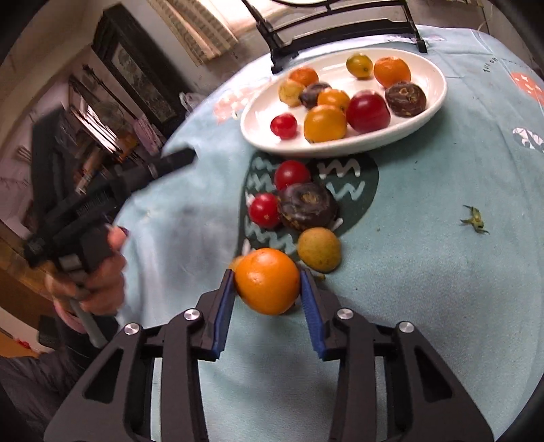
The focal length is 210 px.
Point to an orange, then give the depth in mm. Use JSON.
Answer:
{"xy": [268, 281], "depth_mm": 105}

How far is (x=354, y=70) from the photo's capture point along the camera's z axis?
20.7cm

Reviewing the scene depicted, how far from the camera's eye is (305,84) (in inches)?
9.50

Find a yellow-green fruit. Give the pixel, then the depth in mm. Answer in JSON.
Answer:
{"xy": [320, 249], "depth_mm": 118}

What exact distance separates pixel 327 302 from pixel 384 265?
5.1 cm

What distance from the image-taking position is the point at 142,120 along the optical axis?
5.017 feet

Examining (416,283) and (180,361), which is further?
(416,283)

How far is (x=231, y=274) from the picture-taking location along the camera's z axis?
0.116 m

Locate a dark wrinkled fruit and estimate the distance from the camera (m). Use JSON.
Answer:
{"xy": [308, 206], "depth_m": 0.140}

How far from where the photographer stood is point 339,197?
0.514 feet

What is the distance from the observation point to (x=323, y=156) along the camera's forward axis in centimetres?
16.2

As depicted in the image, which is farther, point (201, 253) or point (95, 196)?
point (201, 253)

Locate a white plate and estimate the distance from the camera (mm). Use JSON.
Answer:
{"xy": [258, 126], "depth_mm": 245}

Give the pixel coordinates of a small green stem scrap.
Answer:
(474, 219)

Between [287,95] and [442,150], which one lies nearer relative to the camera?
[442,150]

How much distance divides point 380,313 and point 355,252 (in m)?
0.044

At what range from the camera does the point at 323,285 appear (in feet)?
0.420

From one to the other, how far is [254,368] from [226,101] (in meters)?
0.482

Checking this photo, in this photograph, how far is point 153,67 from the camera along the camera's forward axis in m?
1.057

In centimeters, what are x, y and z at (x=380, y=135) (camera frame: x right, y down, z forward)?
(7.6, -6.0, 12.0)

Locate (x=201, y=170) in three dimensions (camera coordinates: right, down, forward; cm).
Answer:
(-10.3, -7.8, 29.8)

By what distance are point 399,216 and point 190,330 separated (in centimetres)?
13.7
